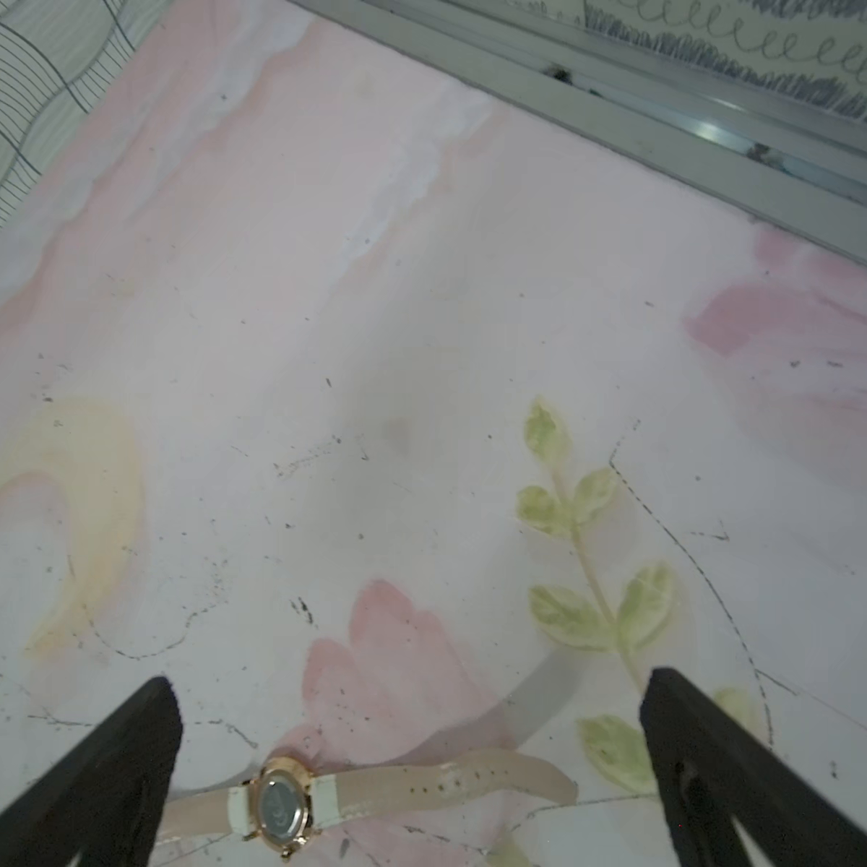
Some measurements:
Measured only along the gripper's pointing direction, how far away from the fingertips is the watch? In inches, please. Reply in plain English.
The remaining forward travel before the fingers are even with the watch is 2.1 in.

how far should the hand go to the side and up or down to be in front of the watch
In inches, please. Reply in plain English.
To face the watch head-on, the hand should translate 2.0 in to the left and 5.4 in down.

